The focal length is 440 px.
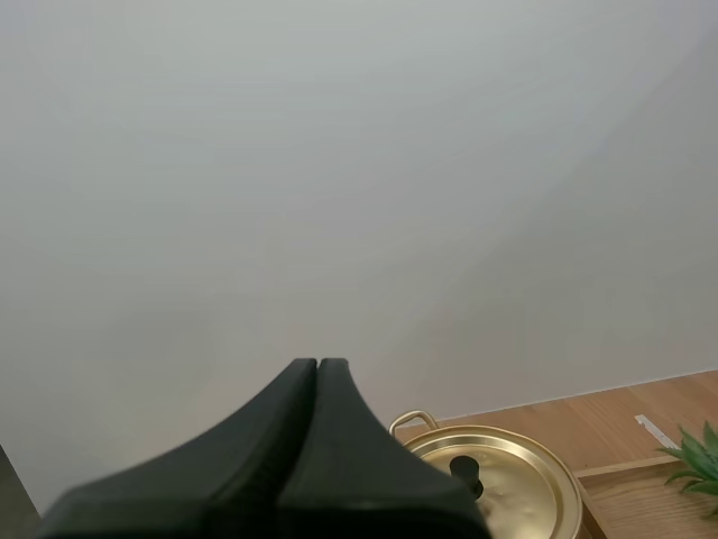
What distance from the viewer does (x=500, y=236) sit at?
50.2cm

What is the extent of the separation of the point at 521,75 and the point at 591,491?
0.42 meters

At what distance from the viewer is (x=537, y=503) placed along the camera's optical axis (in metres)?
0.33

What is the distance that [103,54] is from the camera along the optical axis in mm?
423

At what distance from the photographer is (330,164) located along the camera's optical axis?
1.541 ft

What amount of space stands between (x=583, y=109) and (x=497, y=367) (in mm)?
316

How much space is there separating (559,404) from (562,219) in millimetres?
238

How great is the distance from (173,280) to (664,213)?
1.884 feet

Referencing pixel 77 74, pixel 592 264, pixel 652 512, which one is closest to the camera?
pixel 652 512

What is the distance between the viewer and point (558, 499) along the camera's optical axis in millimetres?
334

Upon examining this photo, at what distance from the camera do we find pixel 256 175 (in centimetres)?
46.8

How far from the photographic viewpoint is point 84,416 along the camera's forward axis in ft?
1.78

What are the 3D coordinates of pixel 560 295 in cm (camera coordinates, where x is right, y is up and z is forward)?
(23.4, -3.3, 52.6)

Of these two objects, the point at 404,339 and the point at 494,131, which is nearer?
the point at 494,131

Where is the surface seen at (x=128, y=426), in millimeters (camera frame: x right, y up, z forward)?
(-303, -200, 549)

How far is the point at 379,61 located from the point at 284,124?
4.60 inches

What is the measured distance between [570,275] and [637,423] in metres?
0.18

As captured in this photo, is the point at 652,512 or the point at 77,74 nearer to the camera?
the point at 652,512

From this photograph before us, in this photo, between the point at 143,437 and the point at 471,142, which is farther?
the point at 143,437

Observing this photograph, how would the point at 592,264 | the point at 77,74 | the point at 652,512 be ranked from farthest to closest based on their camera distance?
1. the point at 592,264
2. the point at 77,74
3. the point at 652,512

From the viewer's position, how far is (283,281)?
0.51 m

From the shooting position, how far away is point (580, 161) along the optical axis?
0.48 m

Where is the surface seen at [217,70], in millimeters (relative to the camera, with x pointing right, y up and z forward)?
(-150, 199, 434)
